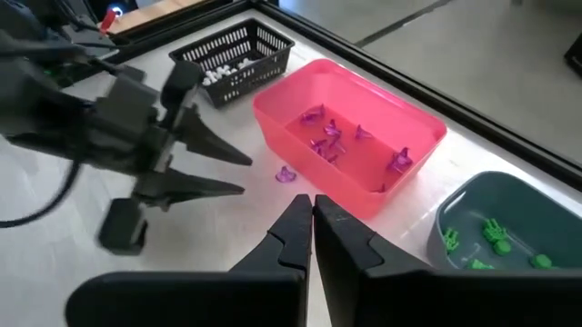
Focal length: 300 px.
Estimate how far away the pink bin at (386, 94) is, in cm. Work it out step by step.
Real size ≈ 13.7 cm
Edges: (304, 175), (375, 83)
Size in the image = √((375 - 304)² + (175 - 83)²) = 116 px
Distance = focal length × real size / size in the image = 300 × 13.7 / 116 = 35.4 cm
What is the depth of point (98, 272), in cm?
28.6
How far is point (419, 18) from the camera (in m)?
2.20
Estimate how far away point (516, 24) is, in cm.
208.3
